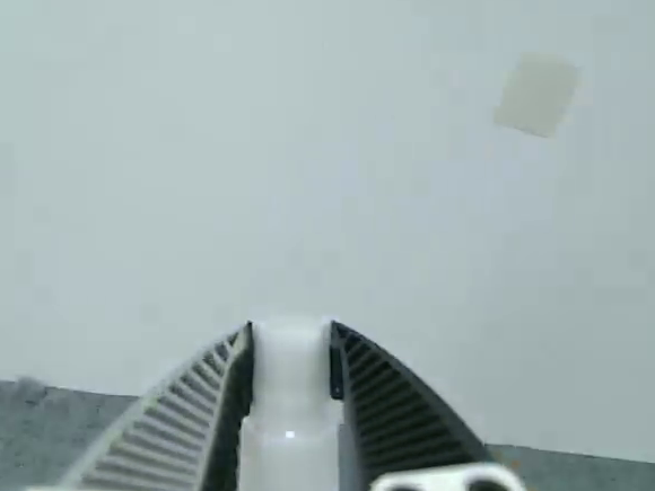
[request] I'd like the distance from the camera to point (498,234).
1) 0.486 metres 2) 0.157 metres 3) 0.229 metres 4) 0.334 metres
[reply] 1
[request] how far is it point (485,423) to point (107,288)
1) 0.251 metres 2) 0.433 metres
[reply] 2
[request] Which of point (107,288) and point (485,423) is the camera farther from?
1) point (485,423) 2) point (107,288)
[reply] 1
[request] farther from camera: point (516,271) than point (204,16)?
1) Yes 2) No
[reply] 1
